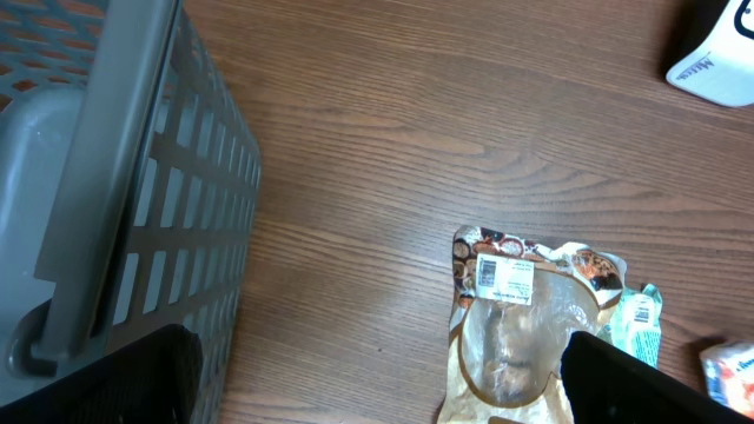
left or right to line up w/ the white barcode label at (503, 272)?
right

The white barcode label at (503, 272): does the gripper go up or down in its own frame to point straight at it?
down

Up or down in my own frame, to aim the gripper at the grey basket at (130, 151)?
up

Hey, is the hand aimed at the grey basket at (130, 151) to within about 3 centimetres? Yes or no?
no

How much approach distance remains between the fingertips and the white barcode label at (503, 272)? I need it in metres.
roughly 0.212 metres

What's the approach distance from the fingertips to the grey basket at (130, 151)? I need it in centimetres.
roughly 3.4 centimetres

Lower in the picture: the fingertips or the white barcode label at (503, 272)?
the fingertips

